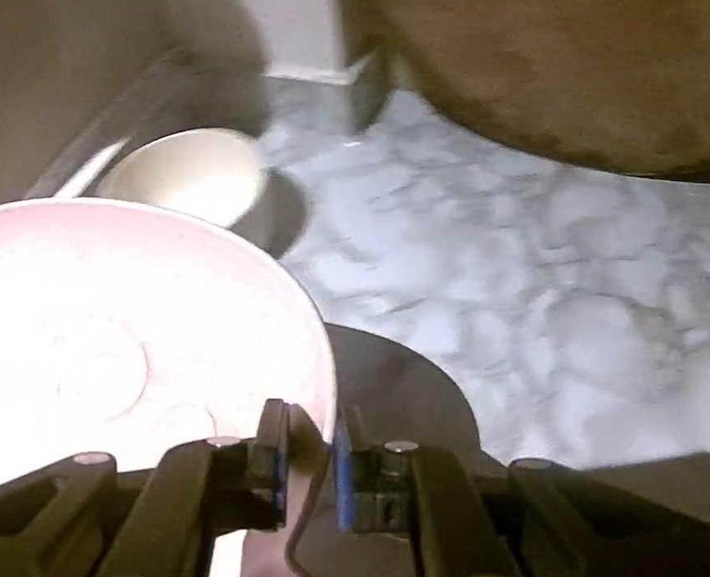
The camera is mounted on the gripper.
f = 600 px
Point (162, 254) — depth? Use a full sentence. The distance from the camera to point (162, 254) comes out to 19.0 cm.
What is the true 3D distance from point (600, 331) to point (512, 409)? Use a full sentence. Going straight from point (600, 331) to point (512, 409) covers 8.0 cm.
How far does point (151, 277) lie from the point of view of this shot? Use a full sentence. The range from the camera to point (151, 277) is 19.0 cm.
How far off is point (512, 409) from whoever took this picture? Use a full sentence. The camera sees point (512, 409) at a depth of 32.7 cm.
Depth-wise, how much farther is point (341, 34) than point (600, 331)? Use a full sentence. Point (341, 34) is more remote from the camera than point (600, 331) by 7.1 cm.
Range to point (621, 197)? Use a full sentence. In this image, the depth of point (621, 197) is roughly 42.6 cm.
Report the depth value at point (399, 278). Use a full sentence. Seen from the camera, point (399, 278) lies at a depth of 39.3 cm.
